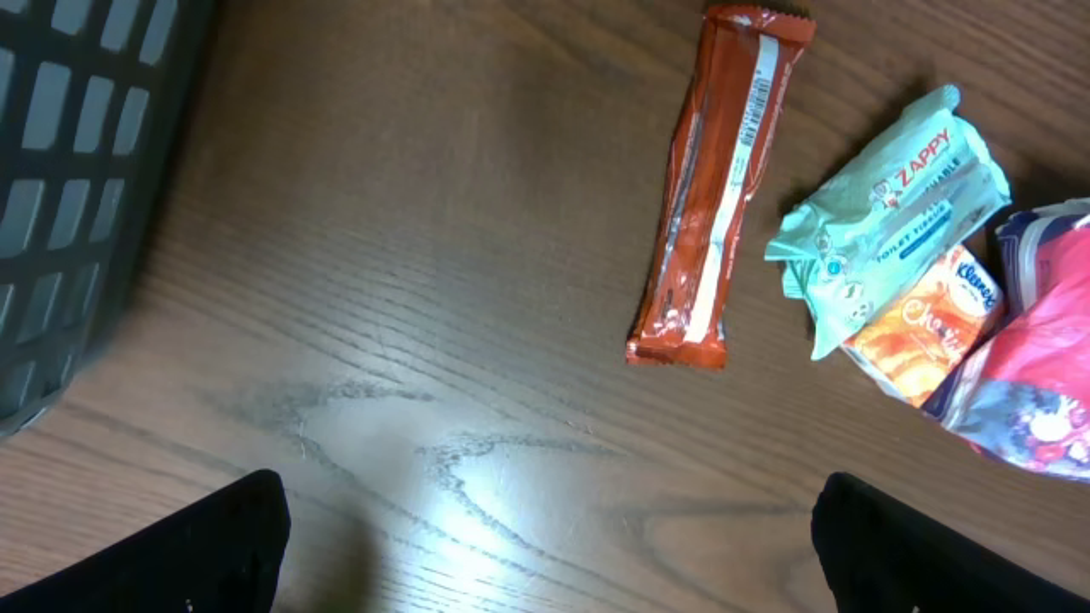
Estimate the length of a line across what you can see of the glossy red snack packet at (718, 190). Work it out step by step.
Real span ≈ 4.1 cm
Edges: (666, 176), (750, 199)
Apparent span = √((750 - 666)² + (199 - 176)²) = 87 px
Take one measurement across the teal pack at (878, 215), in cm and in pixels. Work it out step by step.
Real span ≈ 6.3 cm
Edges: (840, 171), (925, 270)
Apparent span = √((925 - 840)² + (270 - 171)²) = 130 px
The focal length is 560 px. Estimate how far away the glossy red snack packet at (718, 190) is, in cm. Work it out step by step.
Distance from the camera = focal length · real span / apparent span = 560 · 4.1 / 87 = 26.4 cm
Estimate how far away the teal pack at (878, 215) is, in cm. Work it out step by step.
Distance from the camera = focal length · real span / apparent span = 560 · 6.3 / 130 = 27.1 cm
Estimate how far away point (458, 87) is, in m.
0.26
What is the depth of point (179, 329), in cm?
27.4
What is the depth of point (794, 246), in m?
0.27
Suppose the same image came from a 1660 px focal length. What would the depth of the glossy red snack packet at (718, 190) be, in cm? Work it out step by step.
Distance from the camera = focal length · real span / apparent span = 1660 · 4.1 / 87 = 78.2 cm
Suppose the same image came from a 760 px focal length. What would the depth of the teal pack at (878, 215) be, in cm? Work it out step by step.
Distance from the camera = focal length · real span / apparent span = 760 · 6.3 / 130 = 36.8 cm
